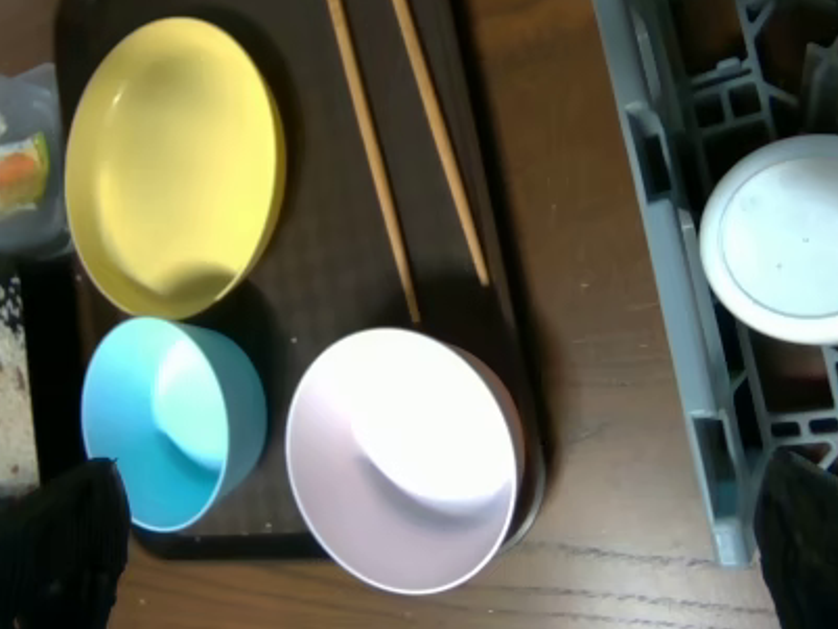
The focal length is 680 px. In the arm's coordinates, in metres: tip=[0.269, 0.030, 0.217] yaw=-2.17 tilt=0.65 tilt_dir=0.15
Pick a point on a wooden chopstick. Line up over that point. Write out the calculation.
Wooden chopstick: at (358, 95)
Spot straight below the gripper: (671, 361)
Gap right in the image ≈ -0.157 m
Gap up in the image ≈ 0.135 m
Image right, in the arm's axes = (cos(yaw), sin(yaw)) = (cos(-2.17), sin(-2.17)) = (-0.564, -0.826)
Image up, in the arm's axes = (-sin(yaw), cos(yaw)) = (0.826, -0.564)
Move = gap right × image right + gap up × image up = -0.157 × (-0.564, -0.826) + 0.135 × (0.826, -0.564) = (0.200, 0.054) m
Goal = tip + move = (0.269, 0.030) + (0.200, 0.054) = (0.469, 0.084) m
Distance to move = √(0.200² + 0.054²) = 0.207 m
Lined up before moving (within 0.02 m)? 0.207 ≥ 0.02, so no
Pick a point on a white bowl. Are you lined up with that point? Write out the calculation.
White bowl: at (404, 429)
Spot straight below the gripper: (671, 361)
Gap right in the image ≈ -0.129 m
Gap up in the image ≈ -0.041 m
Image right, in the arm's axes = (cos(yaw), sin(yaw)) = (cos(-2.17), sin(-2.17)) = (-0.564, -0.826)
Image up, in the arm's axes = (-sin(yaw), cos(yaw)) = (0.826, -0.564)
Move = gap right × image right + gap up × image up = -0.129 × (-0.564, -0.826) + (-0.041) × (0.826, -0.564) = (0.039, 0.130) m
Goal = tip + move = (0.269, 0.030) + (0.039, 0.130) = (0.308, 0.160) m
Distance to move = √(0.039² + 0.130²) = 0.136 m
Lined up (within 0.02 m)? 0.136 ≥ 0.02, so no
